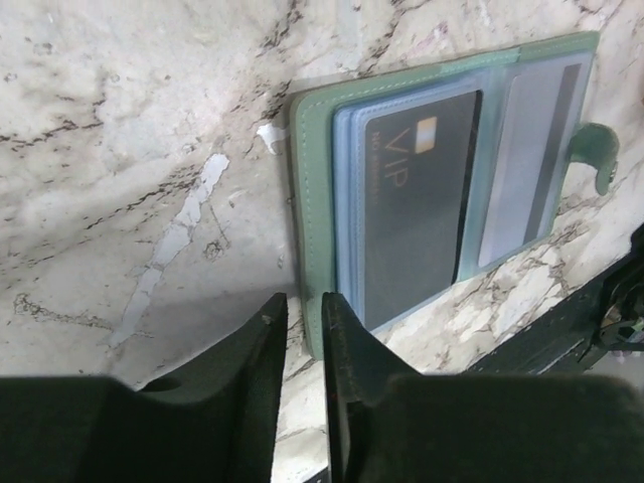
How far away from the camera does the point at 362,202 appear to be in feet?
0.46

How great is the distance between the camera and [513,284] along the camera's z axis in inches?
10.01

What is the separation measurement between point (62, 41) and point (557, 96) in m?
0.18

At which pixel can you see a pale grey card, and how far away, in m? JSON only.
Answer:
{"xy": [525, 150], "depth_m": 0.187}

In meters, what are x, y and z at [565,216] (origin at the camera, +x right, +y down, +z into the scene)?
(0.143, -0.015, 0.254)

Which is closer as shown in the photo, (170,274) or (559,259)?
(170,274)

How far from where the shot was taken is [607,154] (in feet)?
0.65

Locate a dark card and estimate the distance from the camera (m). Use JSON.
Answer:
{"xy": [419, 200], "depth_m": 0.157}

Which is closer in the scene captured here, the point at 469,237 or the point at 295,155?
the point at 295,155

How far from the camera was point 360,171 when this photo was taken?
13.6cm

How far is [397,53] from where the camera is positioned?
14.0 cm

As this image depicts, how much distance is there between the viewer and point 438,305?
217 millimetres

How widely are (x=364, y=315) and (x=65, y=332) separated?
3.89 inches

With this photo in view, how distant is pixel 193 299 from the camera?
0.442 ft

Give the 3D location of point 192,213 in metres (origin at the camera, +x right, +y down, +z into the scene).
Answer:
(-0.036, -0.008, 0.123)

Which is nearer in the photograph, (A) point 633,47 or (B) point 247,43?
(B) point 247,43

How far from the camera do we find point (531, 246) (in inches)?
8.98

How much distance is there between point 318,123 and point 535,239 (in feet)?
0.52

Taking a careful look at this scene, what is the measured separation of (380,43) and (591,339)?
0.35 m
